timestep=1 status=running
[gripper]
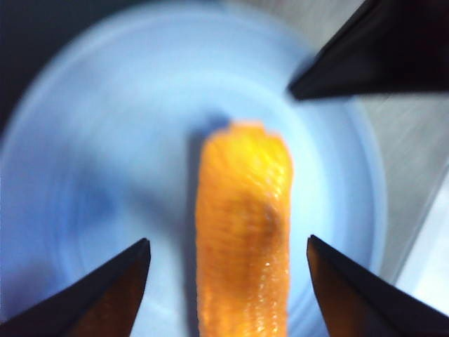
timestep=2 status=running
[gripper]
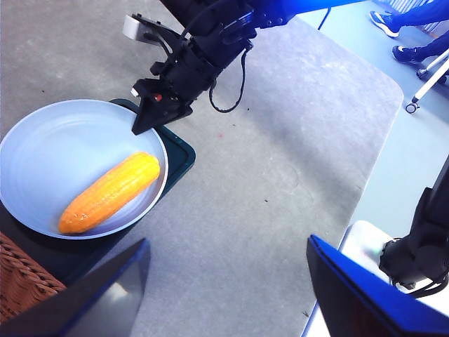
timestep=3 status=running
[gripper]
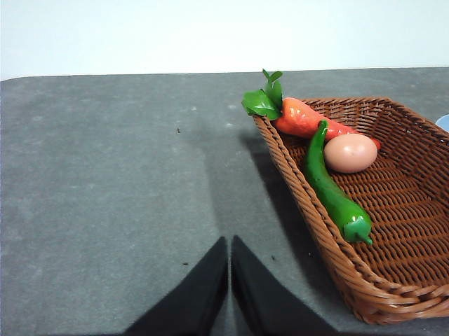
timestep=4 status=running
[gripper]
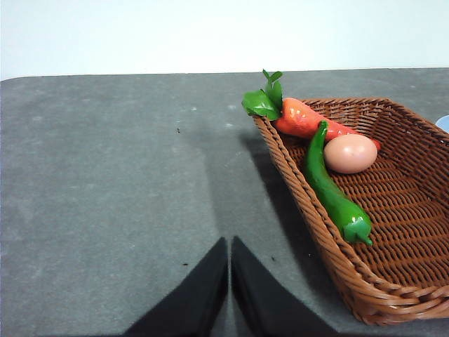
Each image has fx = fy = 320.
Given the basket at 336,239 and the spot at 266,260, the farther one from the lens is the spot at 266,260.
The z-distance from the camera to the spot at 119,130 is 48.1 centimetres.
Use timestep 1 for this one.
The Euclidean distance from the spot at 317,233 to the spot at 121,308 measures 19.6 centimetres.
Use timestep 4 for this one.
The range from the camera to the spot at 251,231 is 30.7 centimetres.
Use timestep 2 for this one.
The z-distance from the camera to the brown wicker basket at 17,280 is 30.4 centimetres.
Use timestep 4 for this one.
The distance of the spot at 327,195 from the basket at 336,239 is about 7.6 centimetres.
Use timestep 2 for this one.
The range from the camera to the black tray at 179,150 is 49.8 centimetres.
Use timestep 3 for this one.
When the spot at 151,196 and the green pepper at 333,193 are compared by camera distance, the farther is the spot at 151,196.
